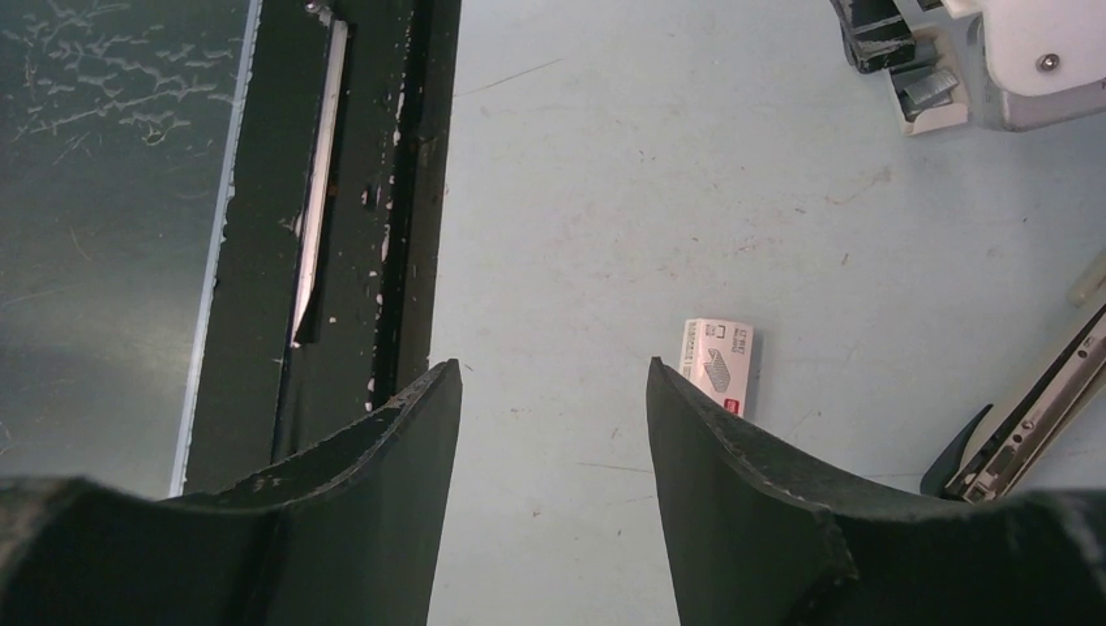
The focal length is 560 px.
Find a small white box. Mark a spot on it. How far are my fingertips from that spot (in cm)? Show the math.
Where the fingertips would meet: pixel (551, 377), depth ≈ 14.9 cm
Small white box: pixel (716, 355), depth ≈ 30.1 cm
Ahead = object depth − fingertip depth = 30.1 − 14.9 = 15.2 cm
Right of the fingertips ≈ 8.7 cm
Down from the fingertips ≈ 0.6 cm
Straight-line distance = √(ahead² + right² + down²) = √(15.2² + 8.7² + 0.6²) = 17.5 cm
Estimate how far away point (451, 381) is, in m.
0.142
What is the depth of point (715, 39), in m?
0.357
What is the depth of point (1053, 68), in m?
0.177
